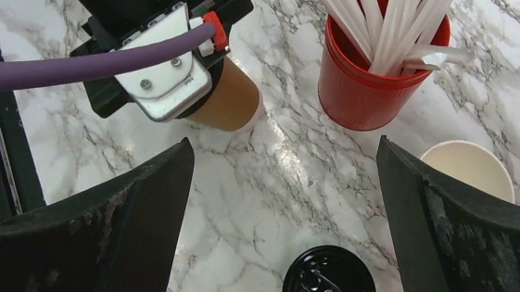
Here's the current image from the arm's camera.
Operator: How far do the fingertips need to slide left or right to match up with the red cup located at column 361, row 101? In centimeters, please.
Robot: Right by 6.7 cm
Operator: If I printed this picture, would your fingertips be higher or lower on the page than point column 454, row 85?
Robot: Lower
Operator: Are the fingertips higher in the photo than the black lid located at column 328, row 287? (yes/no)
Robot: Yes
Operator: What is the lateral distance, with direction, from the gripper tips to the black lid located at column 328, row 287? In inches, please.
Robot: Right by 1.4 in
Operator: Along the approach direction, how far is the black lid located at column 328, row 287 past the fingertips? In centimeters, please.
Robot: 1.0 cm
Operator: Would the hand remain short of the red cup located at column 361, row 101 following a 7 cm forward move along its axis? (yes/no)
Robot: Yes
